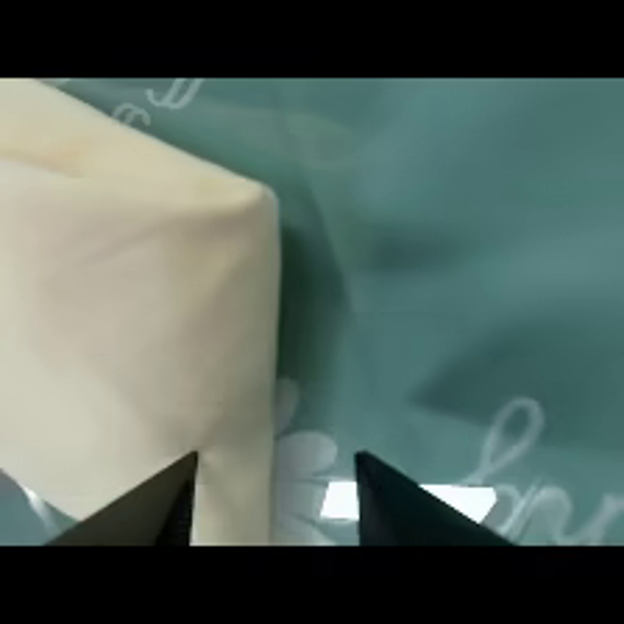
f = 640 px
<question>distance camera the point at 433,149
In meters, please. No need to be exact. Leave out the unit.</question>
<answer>0.15</answer>
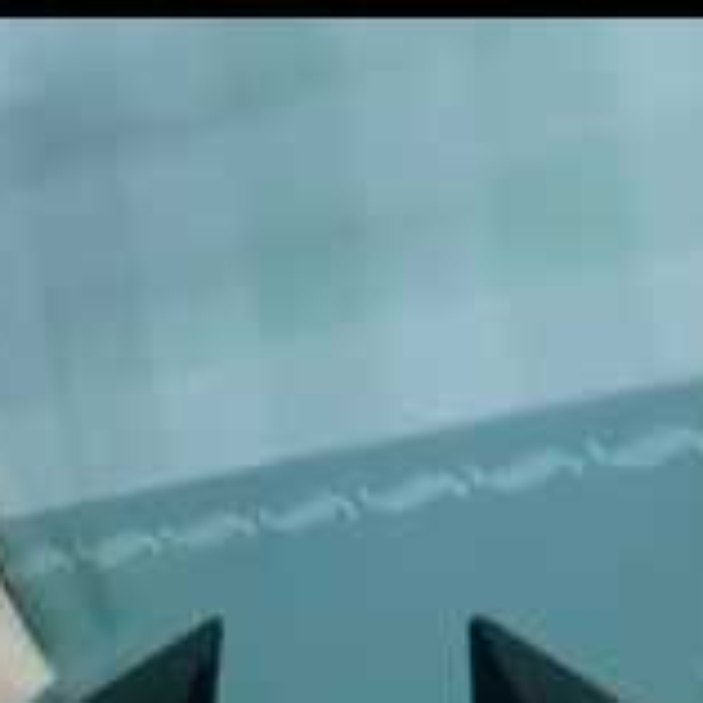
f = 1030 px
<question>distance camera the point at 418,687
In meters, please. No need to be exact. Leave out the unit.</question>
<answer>0.32</answer>
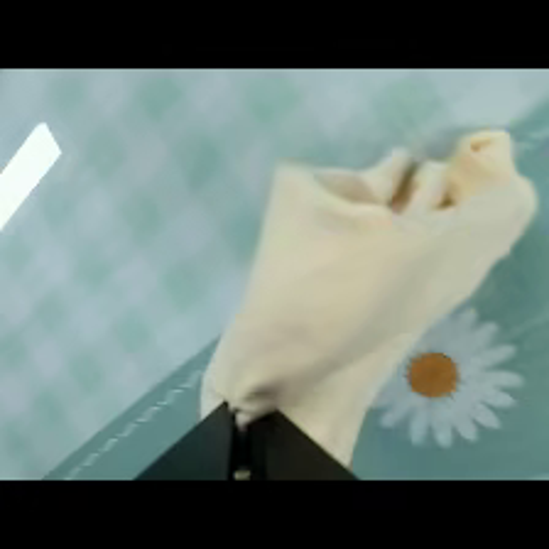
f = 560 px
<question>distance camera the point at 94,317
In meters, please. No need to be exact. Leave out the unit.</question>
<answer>0.60</answer>
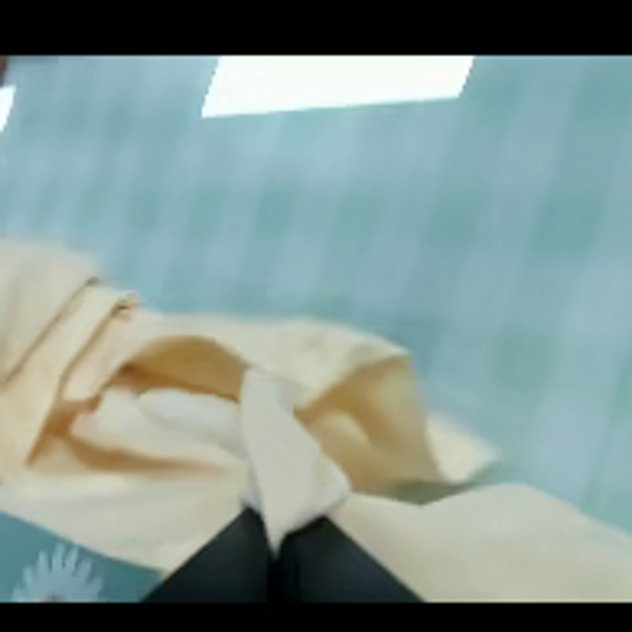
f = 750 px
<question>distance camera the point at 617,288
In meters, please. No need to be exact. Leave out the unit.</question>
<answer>0.43</answer>
